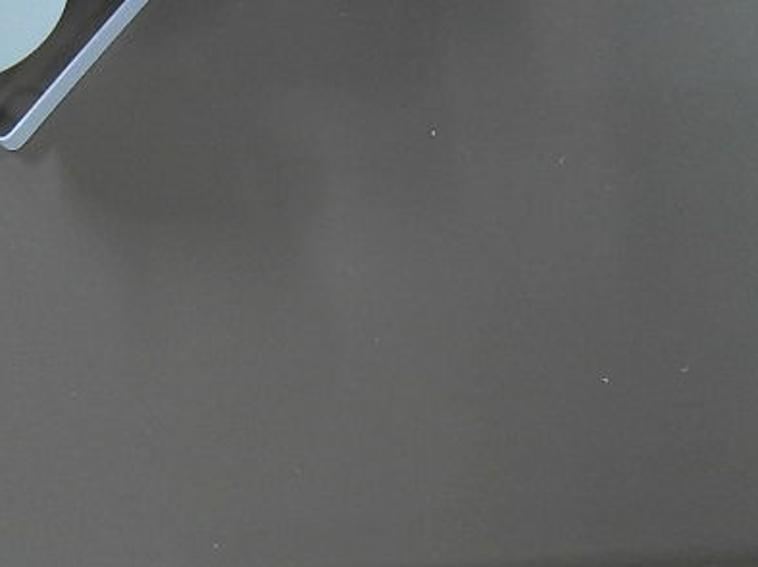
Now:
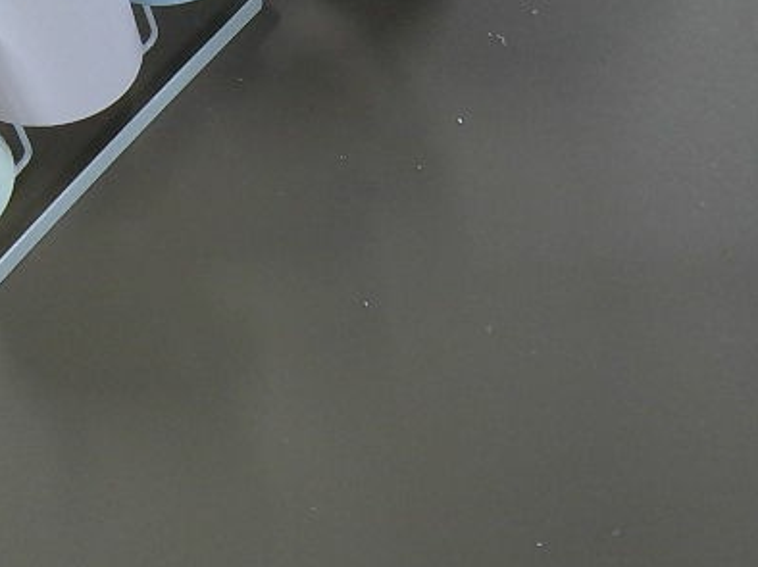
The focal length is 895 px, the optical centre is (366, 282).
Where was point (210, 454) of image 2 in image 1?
[272, 283]
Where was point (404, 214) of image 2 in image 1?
[475, 38]
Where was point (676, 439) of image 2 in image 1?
[752, 279]
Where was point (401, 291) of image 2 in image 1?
[469, 120]
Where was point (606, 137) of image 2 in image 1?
out of view
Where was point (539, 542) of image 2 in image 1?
[604, 378]
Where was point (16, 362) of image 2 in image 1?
[76, 186]
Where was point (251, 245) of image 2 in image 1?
[313, 69]
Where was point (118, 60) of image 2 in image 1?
out of view
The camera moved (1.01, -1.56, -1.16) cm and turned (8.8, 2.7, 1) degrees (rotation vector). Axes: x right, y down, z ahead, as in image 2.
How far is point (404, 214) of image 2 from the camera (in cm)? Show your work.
Same point in image 1: (475, 38)
Lens distortion: small
Corrected for the turn = (475, 38) rotated by (-8.8, -2.7, -1) degrees = (427, 180)
Disparity in y = 180 − 214 = -34 px
Pixels from centre = 180 − 282 = -102 px
Depth = (focal length × move down − pixels from centre × move ahead) / disparity = (895 × (-1.56) − (-102) × (-1.16)) / (-34) = (-1396.2 − 118.32) / (-34) = -1514.52 / (-34) = 44.5 cm
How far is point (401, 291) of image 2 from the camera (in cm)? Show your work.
Same point in image 1: (469, 120)
Lens distortion: small
Corrected for the turn = (469, 120) rotated by (-8.8, -2.7, -1) degrees = (424, 258)
Disparity in y = 258 − 291 = -33 px
Pixels from centre = 258 − 282 = -24 px
Depth = (focal length × move down − pixels from centre × move ahead) / disparity = (895 × (-1.56) − (-24) × (-1.16)) / (-33) = (-1396.2 − 27.84) / (-33) = -1424.04 / (-33) = 43.2 cm
